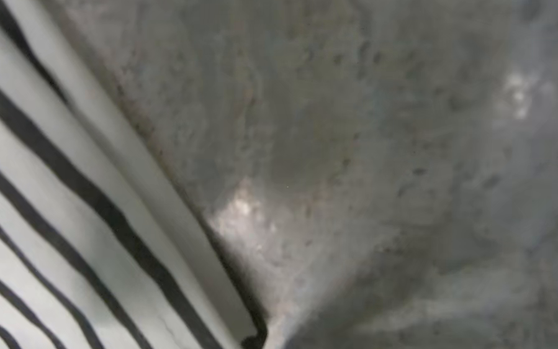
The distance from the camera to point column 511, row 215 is 75 mm.
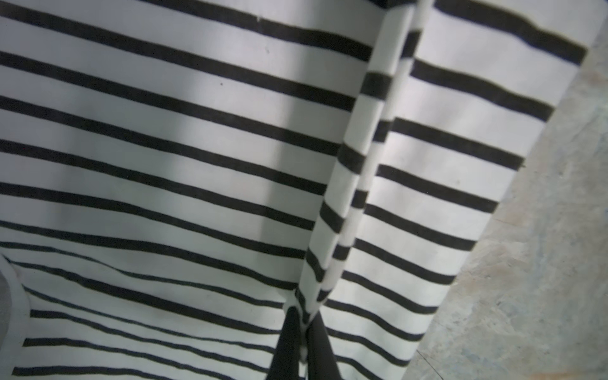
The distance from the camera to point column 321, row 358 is 65 mm.
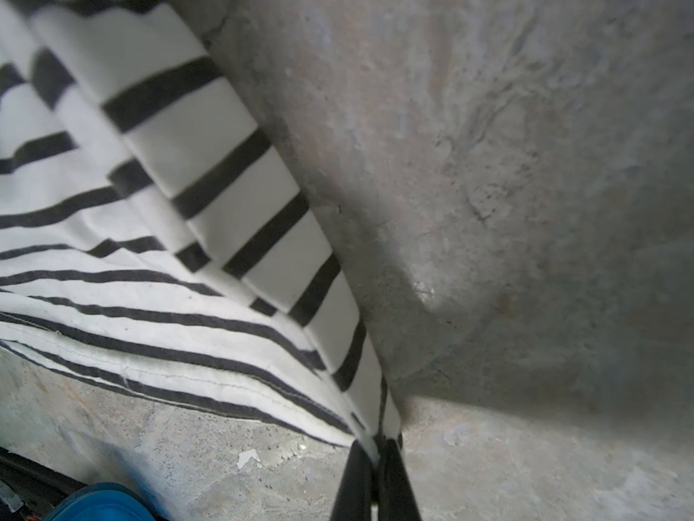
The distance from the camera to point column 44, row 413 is 268 mm.
